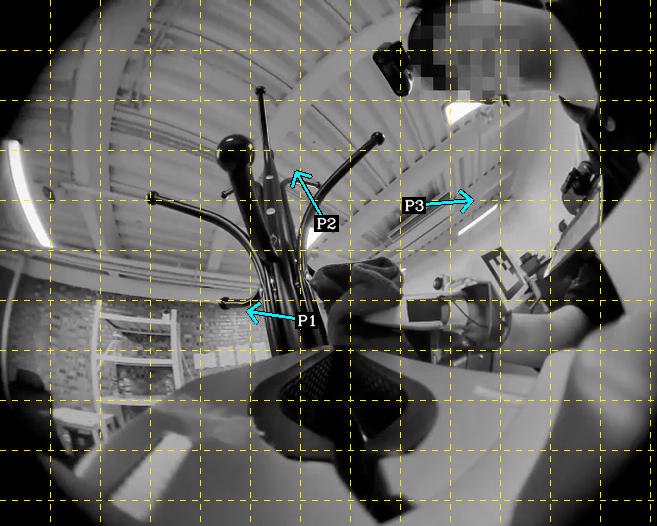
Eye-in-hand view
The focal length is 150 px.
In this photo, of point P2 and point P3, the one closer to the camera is point P2.
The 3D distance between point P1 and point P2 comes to 7.8 ft.
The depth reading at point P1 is 8.3 ft.
